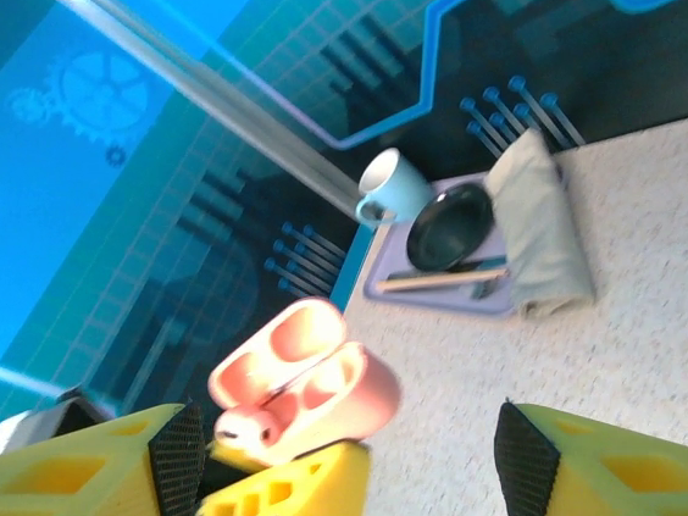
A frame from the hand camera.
Can you see whether the spot at (676, 282) or the spot at (467, 290) is farther from the camera?
the spot at (467, 290)
depth check: the spot at (349, 72) vs the spot at (145, 434), which is farther
the spot at (349, 72)
Quick one: depth of the spot at (481, 238)?
approx. 0.639 meters
Under 0.7 meters from the camera, the spot at (598, 16)? (yes/no)
yes
Determine whether the spot at (677, 375) is located at a distance greater than 0.2 meters from the camera. (yes/no)
yes
